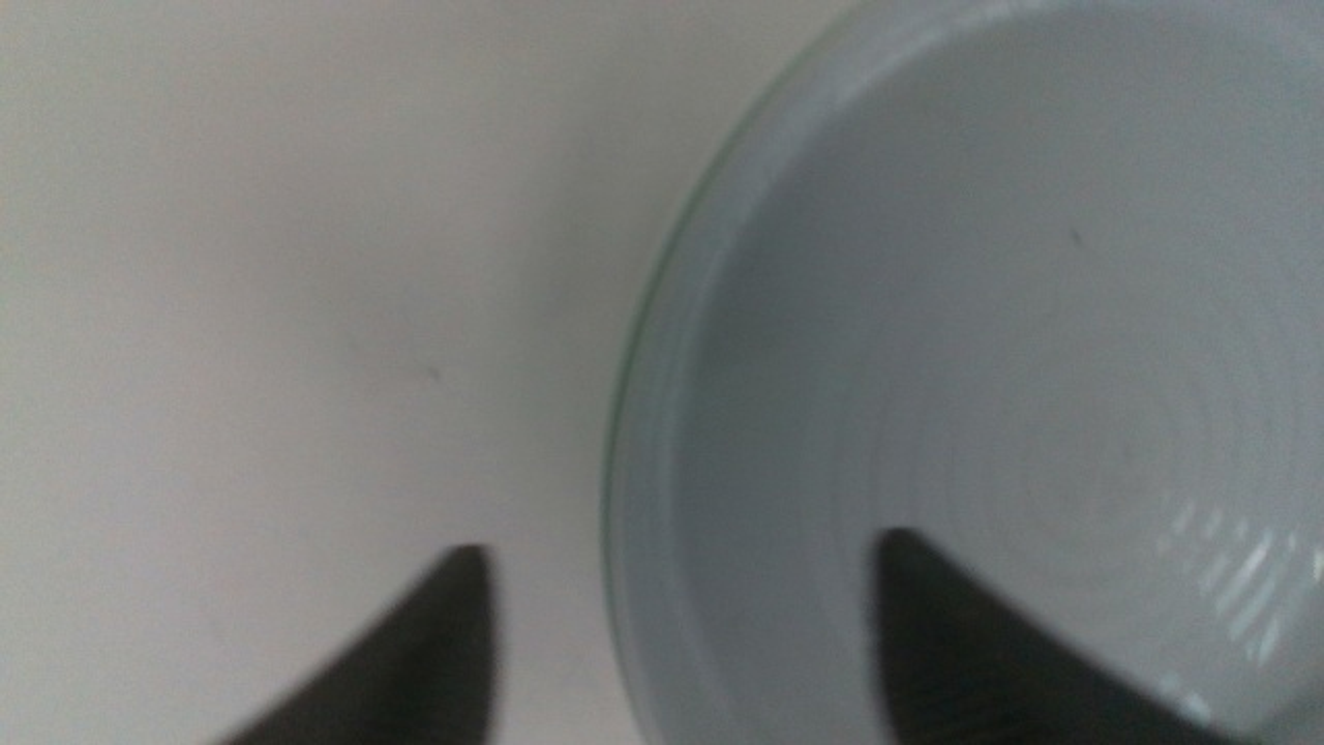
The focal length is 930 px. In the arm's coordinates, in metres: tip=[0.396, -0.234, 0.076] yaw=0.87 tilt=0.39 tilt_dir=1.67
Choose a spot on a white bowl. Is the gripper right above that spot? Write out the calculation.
White bowl: at (981, 340)
Going straight down, the gripper lands at: (624, 519)
Error right in the image: about 0.070 m
Error up in the image: about 0.026 m
Image right, in the arm's axes = (cos(yaw), sin(yaw)) = (cos(0.87), sin(0.87)) = (0.645, 0.764)
Image up, in the arm's axes = (-sin(yaw), cos(yaw)) = (-0.764, 0.645)
Move = error right * image right + error up * image up = 0.070 * (0.645, 0.764) + 0.026 * (-0.764, 0.645) = (0.025, 0.070) m
Goal = tip + move = (0.396, -0.234) + (0.025, 0.070) = (0.421, -0.164) m
Length of the move = sqrt(0.025^2 + 0.070^2) = 0.074 m
Lined up (within 0.02 m)? 0.074 >= 0.02, so no
